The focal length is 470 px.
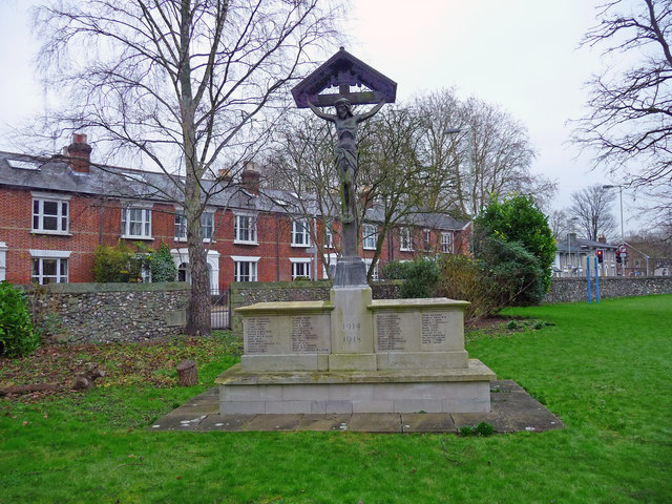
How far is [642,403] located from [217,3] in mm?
14026

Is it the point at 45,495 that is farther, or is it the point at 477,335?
the point at 477,335

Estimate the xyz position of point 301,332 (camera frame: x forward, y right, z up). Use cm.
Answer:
(695, -51, -119)

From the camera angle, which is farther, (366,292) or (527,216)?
(527,216)

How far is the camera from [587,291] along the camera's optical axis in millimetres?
29531

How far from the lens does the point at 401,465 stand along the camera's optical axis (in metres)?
4.63

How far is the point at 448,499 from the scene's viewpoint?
12.8 feet

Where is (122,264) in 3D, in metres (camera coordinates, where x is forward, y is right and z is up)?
(24.72, -11.28, -0.64)

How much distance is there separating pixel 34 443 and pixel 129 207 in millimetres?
11155

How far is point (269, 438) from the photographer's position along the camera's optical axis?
5.61 meters

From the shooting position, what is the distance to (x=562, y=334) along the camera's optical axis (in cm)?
1383

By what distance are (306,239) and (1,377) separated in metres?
25.4

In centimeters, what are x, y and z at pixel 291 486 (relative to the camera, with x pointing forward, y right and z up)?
(422, -40, -212)

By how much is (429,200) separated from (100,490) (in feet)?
57.4

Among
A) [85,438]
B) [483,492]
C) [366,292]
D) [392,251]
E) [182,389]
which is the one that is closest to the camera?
[483,492]

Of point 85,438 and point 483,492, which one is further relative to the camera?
point 85,438

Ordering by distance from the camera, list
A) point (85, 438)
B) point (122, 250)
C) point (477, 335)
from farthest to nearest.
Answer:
point (122, 250)
point (477, 335)
point (85, 438)

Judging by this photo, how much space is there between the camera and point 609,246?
233 feet

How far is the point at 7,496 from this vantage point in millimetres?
4133

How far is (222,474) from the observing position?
14.8ft

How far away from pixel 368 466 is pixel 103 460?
282 centimetres

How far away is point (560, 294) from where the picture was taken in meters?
27.7

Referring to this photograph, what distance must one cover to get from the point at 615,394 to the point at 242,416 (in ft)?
18.7
